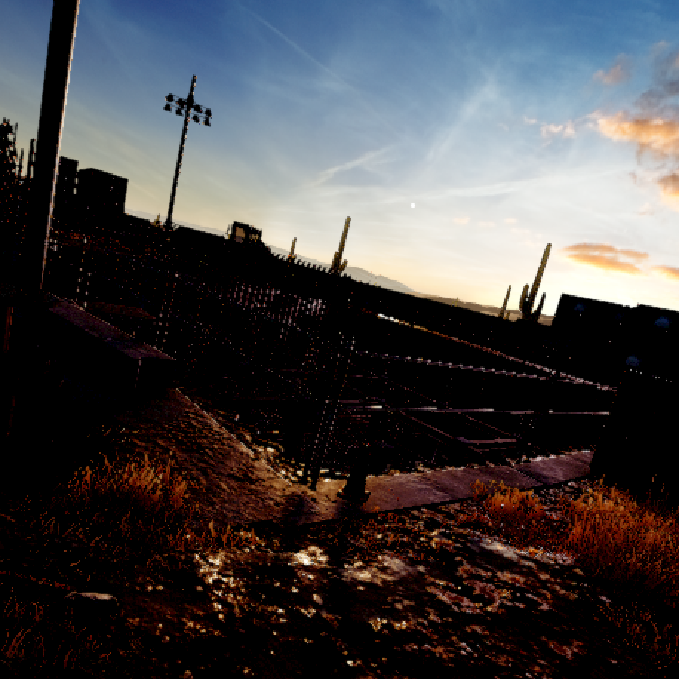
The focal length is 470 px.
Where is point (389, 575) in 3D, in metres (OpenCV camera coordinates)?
(0.34, 1.64, 3.09)

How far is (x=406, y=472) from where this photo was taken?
5256 millimetres

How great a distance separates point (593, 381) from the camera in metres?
27.0

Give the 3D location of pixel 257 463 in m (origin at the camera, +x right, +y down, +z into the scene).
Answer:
(-0.76, 1.19, 4.39)

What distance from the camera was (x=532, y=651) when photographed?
8.61ft

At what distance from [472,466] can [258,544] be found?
3770mm

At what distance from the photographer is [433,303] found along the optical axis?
36704 millimetres

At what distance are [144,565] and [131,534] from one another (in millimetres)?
348

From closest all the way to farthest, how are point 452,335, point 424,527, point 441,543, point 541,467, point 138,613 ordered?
point 138,613 → point 441,543 → point 424,527 → point 541,467 → point 452,335

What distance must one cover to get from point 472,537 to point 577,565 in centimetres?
89

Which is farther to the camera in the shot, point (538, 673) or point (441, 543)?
point (441, 543)

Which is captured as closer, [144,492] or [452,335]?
[144,492]

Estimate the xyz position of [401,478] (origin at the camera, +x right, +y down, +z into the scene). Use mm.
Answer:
(657, 1505, 4882)

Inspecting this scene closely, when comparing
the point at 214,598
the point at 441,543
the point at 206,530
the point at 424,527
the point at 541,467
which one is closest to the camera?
the point at 214,598

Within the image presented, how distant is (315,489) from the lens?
4095 mm

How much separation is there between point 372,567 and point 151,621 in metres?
1.51

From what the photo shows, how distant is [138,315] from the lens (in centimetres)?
1165

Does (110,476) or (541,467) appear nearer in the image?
(110,476)

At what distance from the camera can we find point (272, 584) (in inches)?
105

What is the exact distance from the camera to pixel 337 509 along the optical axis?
3848 mm

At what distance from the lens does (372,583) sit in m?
2.93

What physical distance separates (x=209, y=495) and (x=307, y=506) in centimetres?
77

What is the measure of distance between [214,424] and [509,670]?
3648 millimetres
